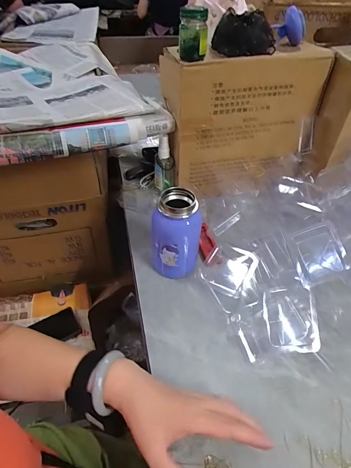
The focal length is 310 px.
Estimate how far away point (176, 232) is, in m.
0.441
